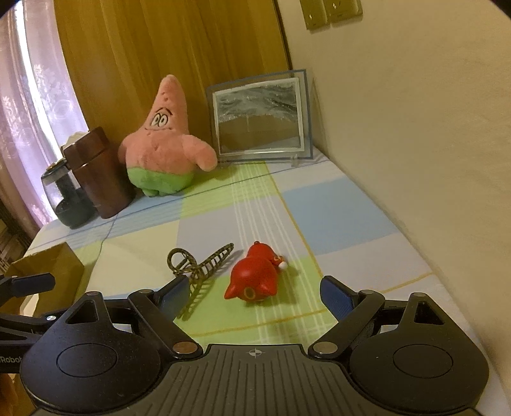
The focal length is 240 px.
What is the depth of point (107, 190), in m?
0.454
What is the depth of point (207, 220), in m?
0.371
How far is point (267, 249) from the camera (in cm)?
24.9
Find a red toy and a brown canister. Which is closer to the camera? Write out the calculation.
Red toy: pixel (254, 275), depth ≈ 21.7 cm
Brown canister: pixel (95, 165), depth ≈ 41.9 cm
Comparison: 21.7 < 41.9
Answer: red toy
